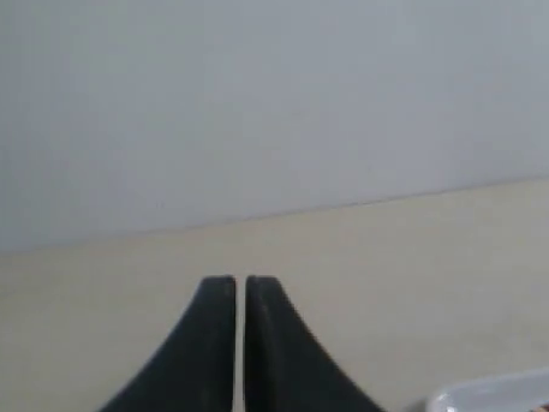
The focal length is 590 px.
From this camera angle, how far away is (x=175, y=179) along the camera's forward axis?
0.670 m

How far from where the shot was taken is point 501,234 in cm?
64.5

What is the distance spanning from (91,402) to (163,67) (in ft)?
1.100

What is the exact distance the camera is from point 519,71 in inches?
27.03

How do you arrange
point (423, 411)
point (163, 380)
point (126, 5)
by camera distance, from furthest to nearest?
1. point (126, 5)
2. point (423, 411)
3. point (163, 380)

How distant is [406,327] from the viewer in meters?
0.508

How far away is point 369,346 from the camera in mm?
487

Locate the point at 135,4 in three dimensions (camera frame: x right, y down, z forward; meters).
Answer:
(-0.140, -0.203, 0.576)

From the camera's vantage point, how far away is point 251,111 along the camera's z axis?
64.9 cm

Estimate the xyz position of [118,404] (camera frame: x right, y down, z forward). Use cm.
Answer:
(-1.9, 2.4, 7.4)

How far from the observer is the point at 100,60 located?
0.595 meters

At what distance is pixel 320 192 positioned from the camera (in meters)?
0.709

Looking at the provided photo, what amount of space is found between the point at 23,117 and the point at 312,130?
31.5cm

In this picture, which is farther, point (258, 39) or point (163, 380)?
point (258, 39)

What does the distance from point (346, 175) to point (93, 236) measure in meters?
0.306

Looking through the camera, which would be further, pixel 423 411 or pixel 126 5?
pixel 126 5

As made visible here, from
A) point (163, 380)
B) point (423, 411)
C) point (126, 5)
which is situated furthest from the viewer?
point (126, 5)

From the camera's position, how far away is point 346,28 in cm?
62.6

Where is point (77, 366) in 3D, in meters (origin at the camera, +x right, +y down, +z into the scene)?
(-0.159, 0.129, 0.481)

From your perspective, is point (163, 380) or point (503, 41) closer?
point (163, 380)

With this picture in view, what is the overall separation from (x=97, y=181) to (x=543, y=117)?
0.525 m

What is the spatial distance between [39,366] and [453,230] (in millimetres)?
438

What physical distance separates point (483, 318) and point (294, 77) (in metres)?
0.305
